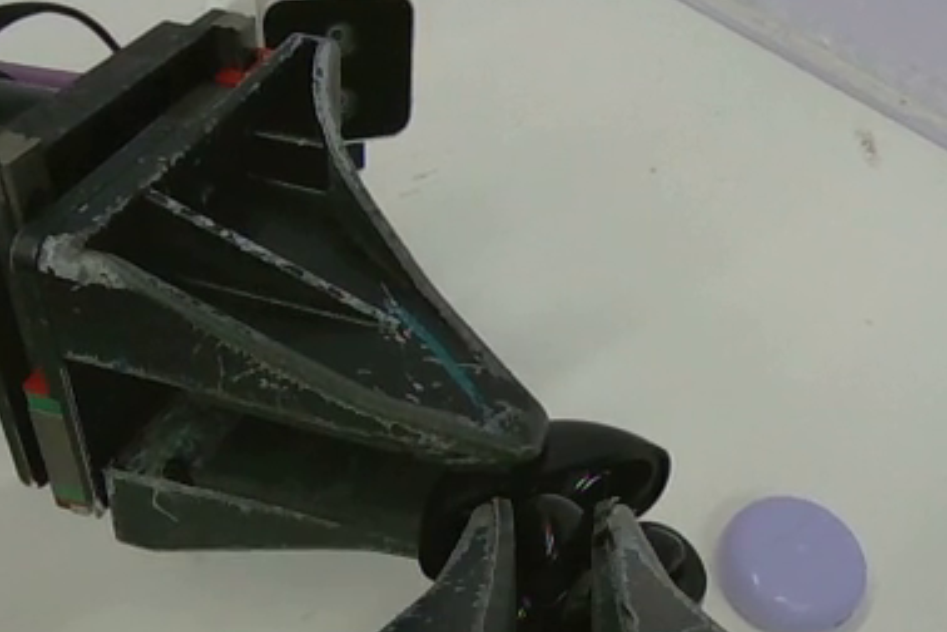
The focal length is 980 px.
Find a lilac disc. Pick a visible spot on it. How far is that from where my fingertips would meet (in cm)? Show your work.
Where the fingertips would meet: at (559, 523), depth ≈ 14.9 cm
Lilac disc: at (790, 560), depth ≈ 31.6 cm
Ahead = object depth − fingertip depth = 31.6 − 14.9 = 16.7 cm
Right of the fingertips ≈ 7.3 cm
Down from the fingertips ≈ 3.1 cm
Total distance = √(ahead² + right² + down²) = √(16.7² + 7.3² + 3.1²) = 18.5 cm
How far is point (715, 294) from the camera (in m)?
0.427
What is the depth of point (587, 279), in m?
0.422
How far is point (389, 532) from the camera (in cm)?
17.1
